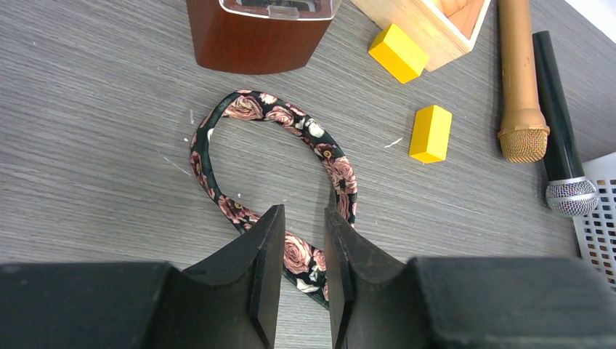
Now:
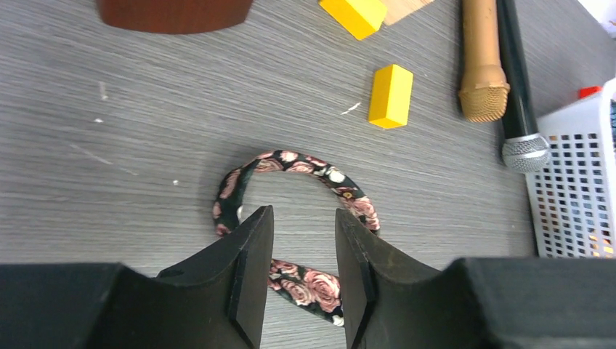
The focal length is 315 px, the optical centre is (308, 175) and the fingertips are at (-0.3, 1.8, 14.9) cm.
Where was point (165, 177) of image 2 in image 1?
[231, 190]
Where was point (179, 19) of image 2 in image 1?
[255, 63]
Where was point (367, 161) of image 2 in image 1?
[406, 192]
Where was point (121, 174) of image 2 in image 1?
[198, 184]
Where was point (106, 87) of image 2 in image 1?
[194, 114]
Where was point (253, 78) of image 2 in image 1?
[309, 112]
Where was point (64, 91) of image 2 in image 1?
[164, 115]
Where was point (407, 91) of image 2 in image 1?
[446, 130]
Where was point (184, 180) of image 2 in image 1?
[246, 194]
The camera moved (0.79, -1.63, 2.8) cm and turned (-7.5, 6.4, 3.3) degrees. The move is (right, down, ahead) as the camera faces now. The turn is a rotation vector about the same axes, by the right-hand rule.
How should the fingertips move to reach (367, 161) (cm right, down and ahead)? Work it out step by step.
In image 1: (406, 192)
Lens distortion: small
With the camera's turn undone = (406, 192) rotated by (7.5, -6.4, -3.3) degrees = (368, 146)
Shift in y = 146 - 161 = -15 px
Pixels from centre = 146 - 175 = -29 px
Depth = (focal length * move down - pixels from centre * move ahead) / shift = (315 * (-1.63) - (-29) * 2.8) / (-15) = (-513.45 - (-81.2)) / (-15) = -432.25 / (-15) = 28.8 cm
Right of the camera = (x - centre x) * depth / focal length = (367 - 308) * 28.8 / 315 = 5.4 cm
Down from the camera = (y - centre y) * depth / focal length = (161 - 175) * 28.8 / 315 = -1.3 cm
From the fingertips = (right, down, depth) - fingertips = (5.4, -1.3, 28.8) - (-0.3, 1.8, 14.9) = (5.7, -3.1, 13.9) cm
Between the fingers? no
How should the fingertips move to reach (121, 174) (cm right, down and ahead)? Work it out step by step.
In image 1: (198, 184)
Lens distortion: small
With the camera's turn undone = (198, 184) rotated by (7.5, -6.4, -3.3) degrees = (156, 150)
Shift in x = 156 - 121 = 35 px
Pixels from centre = 156 - 308 = -152 px
Depth = (focal length * move right - pixels from centre * move ahead) / shift = (315 * 0.79 - (-152) * 2.8) / 35 = (248.85 - (-425.6)) / 35 = 674.45 / 35 = 19.3 cm
Right of the camera = (x - centre x) * depth / focal length = (121 - 308) * 19.3 / 315 = -11.5 cm
Down from the camera = (y - centre y) * depth / focal length = (174 - 175) * 19.3 / 315 = -0.1 cm
From the fingertips = (right, down, depth) - fingertips = (-11.5, -0.1, 19.3) - (-0.3, 1.8, 14.9) = (-11.2, -1.9, 4.4) cm
Between the fingers? no
